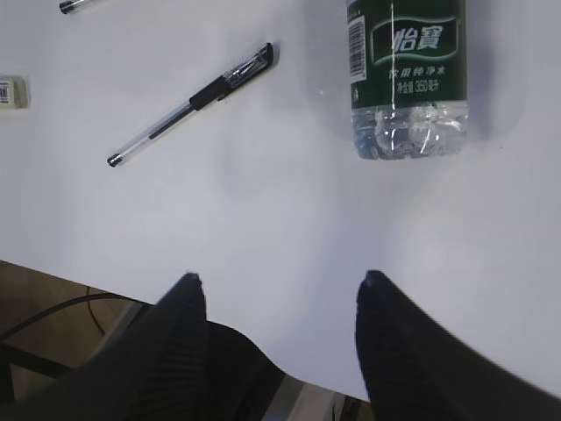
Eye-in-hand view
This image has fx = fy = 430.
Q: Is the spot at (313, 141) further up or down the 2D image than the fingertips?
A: Up
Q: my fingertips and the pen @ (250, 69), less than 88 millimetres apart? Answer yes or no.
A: No
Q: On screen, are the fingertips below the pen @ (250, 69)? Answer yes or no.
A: Yes
